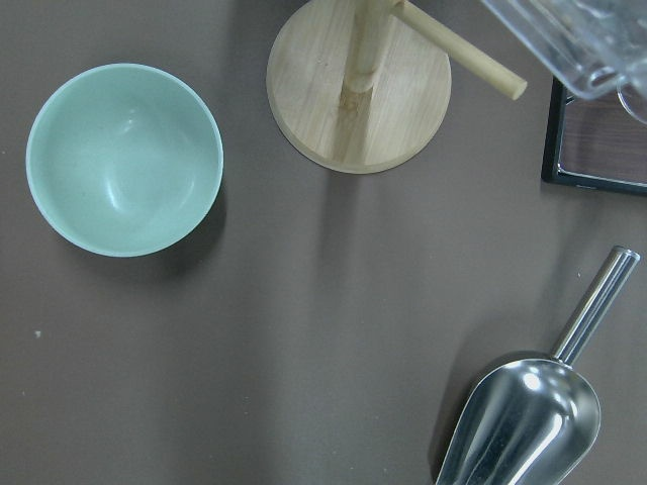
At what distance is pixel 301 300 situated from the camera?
37.7 centimetres

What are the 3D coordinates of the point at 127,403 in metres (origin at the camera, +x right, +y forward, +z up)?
(-0.156, 0.371, -0.129)

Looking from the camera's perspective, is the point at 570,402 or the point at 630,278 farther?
the point at 630,278

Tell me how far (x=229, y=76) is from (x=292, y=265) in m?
0.16

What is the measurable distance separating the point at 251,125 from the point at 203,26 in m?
0.09

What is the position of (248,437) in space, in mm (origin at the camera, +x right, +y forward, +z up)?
(-61, 373, -156)

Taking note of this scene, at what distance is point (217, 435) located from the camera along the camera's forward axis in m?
0.37

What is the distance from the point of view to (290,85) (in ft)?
1.22

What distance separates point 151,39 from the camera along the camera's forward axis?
380 millimetres

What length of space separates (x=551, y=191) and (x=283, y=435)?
0.30m

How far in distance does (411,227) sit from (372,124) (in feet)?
0.29

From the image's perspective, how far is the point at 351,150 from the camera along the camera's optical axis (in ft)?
1.23

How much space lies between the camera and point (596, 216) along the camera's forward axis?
0.39 metres

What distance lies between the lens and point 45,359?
0.37 metres

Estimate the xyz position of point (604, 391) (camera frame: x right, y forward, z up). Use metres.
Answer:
(0.228, 0.381, -0.123)

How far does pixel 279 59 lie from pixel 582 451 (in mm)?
380

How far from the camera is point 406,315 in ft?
1.24

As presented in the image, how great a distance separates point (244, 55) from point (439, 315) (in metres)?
0.27

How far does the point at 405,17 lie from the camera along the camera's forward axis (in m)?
0.24

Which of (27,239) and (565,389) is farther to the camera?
(27,239)
